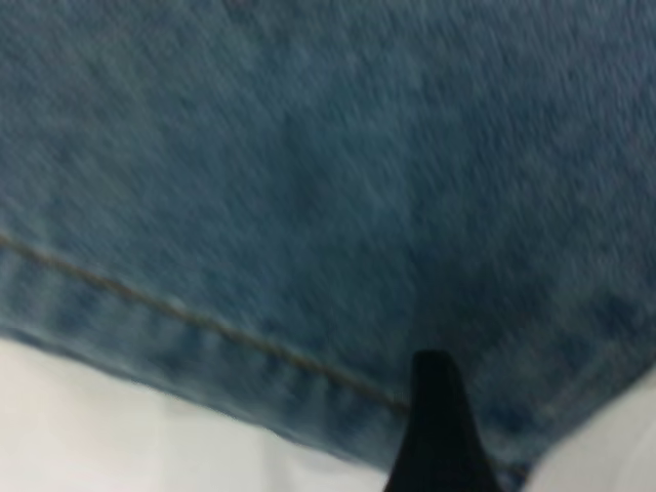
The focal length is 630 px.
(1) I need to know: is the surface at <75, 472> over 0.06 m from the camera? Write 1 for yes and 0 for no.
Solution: 1
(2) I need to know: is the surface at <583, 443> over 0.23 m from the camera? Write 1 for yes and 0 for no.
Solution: 0
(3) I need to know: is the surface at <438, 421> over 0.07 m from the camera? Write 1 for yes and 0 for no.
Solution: 1
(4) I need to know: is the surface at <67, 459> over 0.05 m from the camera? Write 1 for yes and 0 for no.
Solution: 1
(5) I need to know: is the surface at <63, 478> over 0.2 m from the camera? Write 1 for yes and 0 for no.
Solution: 0
